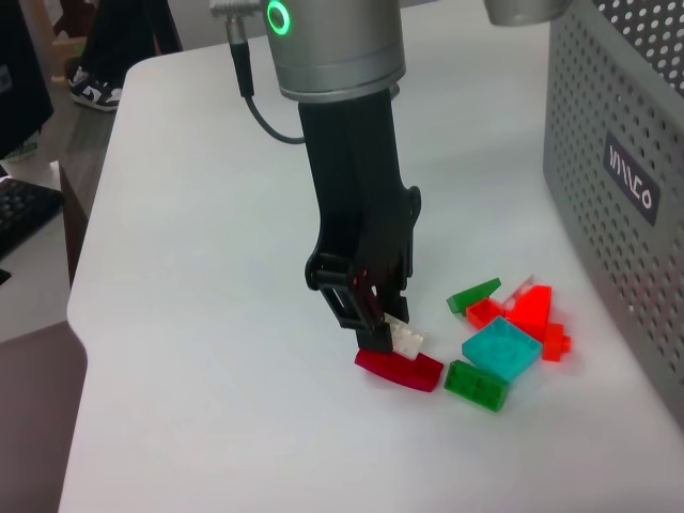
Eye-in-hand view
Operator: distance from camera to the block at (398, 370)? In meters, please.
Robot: 0.363 m
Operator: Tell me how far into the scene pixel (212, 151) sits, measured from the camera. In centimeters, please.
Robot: 57.4 cm
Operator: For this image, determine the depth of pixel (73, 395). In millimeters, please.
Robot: 806 mm
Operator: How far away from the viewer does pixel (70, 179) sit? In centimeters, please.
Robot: 198.9 cm
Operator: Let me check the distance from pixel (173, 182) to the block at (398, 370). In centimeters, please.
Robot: 28.6 cm
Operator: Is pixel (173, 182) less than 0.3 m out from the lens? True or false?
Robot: false
